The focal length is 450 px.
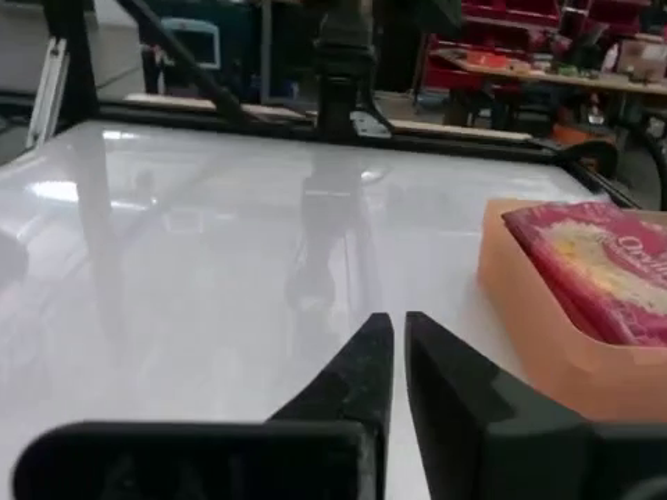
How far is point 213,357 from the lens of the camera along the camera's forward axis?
28.6cm

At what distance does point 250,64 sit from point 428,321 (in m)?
2.727

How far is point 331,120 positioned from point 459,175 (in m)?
0.202

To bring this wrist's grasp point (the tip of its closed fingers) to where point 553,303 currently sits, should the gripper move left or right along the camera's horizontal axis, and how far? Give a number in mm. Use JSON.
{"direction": "right", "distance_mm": 117}

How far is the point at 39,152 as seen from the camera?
52.9 cm

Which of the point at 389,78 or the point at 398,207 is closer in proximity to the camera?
the point at 398,207

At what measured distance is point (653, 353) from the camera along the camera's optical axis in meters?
0.229

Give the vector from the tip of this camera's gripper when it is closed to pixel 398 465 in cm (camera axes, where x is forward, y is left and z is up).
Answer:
(12.2, -1.9, -9.4)

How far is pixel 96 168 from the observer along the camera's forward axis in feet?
1.659

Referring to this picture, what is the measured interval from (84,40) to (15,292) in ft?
1.398

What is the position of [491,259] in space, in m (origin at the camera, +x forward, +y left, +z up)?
(0.360, -0.129, -0.007)

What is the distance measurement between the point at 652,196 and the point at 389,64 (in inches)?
99.87

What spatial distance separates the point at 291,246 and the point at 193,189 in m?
0.149

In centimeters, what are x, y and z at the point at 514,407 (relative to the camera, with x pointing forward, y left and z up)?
(6.0, -2.5, -2.2)

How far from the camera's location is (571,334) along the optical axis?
0.242m

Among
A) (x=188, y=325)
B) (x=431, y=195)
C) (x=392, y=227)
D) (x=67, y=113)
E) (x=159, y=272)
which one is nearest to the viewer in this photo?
(x=188, y=325)

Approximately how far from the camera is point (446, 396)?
71 millimetres

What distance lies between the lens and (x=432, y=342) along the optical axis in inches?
3.35

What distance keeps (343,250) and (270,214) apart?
93mm

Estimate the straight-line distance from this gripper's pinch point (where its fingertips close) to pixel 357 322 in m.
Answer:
0.225

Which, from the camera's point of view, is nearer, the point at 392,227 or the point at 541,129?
the point at 392,227

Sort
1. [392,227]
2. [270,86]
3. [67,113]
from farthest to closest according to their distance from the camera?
[270,86], [67,113], [392,227]

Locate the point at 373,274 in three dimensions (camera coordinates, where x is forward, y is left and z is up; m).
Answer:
(0.387, -0.035, -0.021)

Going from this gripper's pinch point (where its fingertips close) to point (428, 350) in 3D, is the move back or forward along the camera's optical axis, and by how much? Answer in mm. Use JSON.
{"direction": "back", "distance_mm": 27}

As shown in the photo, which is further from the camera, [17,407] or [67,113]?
[67,113]

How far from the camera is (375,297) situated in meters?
0.358

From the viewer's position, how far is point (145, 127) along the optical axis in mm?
649
